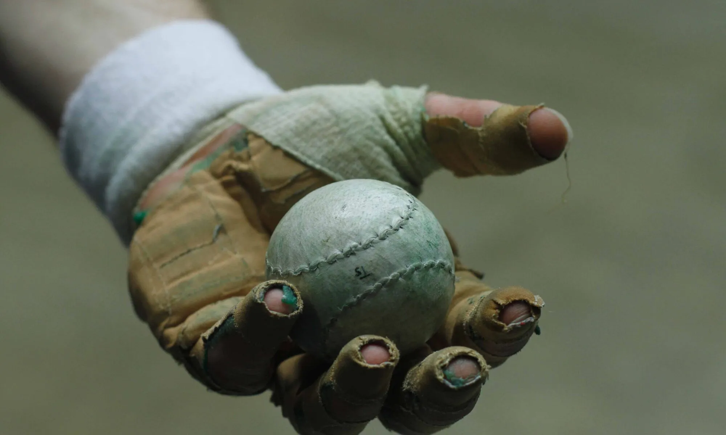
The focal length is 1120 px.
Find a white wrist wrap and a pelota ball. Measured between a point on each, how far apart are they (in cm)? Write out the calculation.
White wrist wrap: pixel (151, 109), depth ≈ 42.8 cm
Pelota ball: pixel (363, 265), depth ≈ 32.0 cm
Difference in the image plane ≈ 9.8 cm
Depth difference = 42.8 − 32.0 = 10.8 cm
Straight-line distance = √(difference in the image plane² + depth difference²) = √(9.8² + 10.8²) = 14.6 cm
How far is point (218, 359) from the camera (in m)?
0.34
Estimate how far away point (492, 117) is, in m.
0.35
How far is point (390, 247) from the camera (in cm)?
32.2
